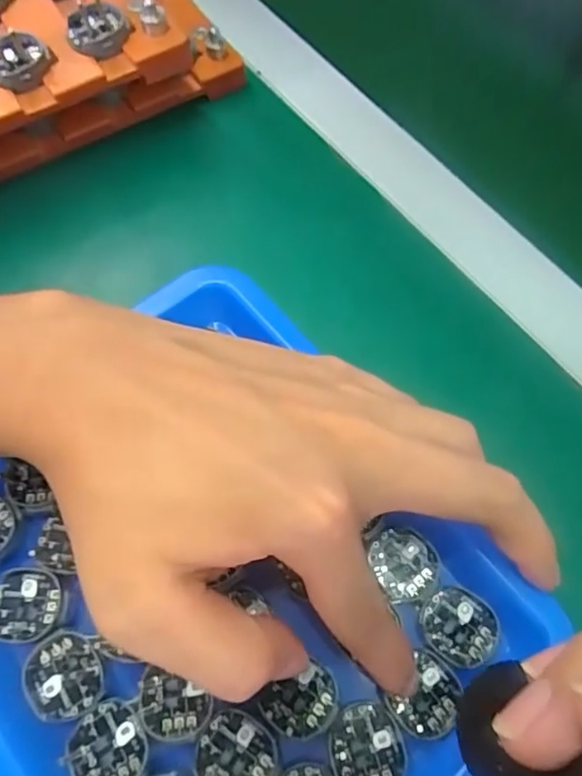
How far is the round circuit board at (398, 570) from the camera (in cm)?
22.0
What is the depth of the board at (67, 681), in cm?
20.0
